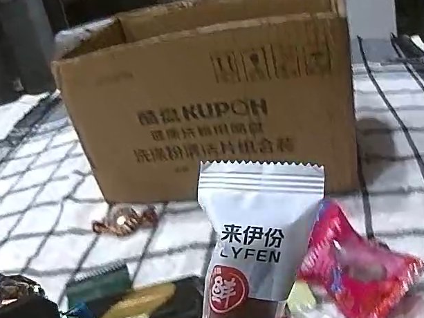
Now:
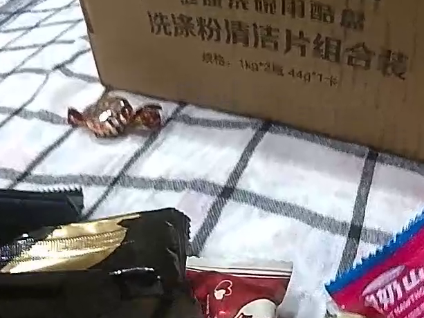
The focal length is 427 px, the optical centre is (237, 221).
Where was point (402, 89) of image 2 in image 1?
[294, 157]
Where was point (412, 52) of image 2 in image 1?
[293, 135]
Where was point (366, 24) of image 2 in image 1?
[264, 128]
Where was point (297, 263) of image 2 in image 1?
hidden
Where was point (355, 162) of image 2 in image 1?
hidden
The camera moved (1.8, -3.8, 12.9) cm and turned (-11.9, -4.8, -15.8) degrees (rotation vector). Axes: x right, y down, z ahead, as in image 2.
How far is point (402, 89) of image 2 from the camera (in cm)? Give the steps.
Same point in image 1: (294, 157)
Lens distortion: too large to triangulate
Estimated depth ≈ 17.6 cm
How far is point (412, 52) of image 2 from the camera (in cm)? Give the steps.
Same point in image 1: (293, 135)
Lens distortion: too large to triangulate
Estimated depth ≈ 16.0 cm
